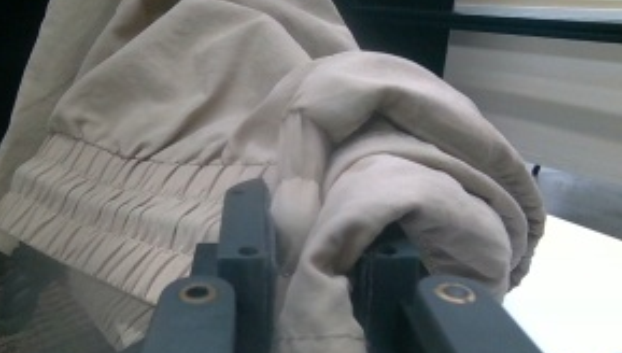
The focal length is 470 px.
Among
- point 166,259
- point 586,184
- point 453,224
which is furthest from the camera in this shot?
point 586,184

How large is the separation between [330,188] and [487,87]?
1.575m

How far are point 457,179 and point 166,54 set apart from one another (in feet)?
0.517

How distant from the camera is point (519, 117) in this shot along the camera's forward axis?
1.524m

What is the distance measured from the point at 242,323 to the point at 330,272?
1.9cm

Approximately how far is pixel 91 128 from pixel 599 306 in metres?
0.384

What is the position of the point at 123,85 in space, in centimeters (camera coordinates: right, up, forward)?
(-9.0, 4.4, 21.6)

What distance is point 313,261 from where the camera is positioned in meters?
0.088

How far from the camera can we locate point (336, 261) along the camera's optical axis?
0.291 feet

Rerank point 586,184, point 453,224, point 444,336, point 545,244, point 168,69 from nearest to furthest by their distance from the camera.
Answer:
1. point 444,336
2. point 453,224
3. point 168,69
4. point 545,244
5. point 586,184

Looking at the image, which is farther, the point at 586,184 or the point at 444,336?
the point at 586,184

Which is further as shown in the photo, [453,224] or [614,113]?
[614,113]

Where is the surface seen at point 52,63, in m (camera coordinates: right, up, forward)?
(-0.133, 0.059, 0.229)

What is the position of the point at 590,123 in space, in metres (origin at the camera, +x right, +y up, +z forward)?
(0.767, 0.145, 1.395)

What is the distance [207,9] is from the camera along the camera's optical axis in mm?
220

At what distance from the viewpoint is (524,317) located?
371 mm

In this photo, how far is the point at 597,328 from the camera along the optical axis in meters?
0.360

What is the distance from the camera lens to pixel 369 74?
116mm

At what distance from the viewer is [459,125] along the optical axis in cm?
10.9

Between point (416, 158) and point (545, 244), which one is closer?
point (416, 158)

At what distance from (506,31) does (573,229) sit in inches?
29.87

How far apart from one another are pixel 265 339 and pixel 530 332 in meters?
0.332

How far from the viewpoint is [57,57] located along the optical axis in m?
0.230
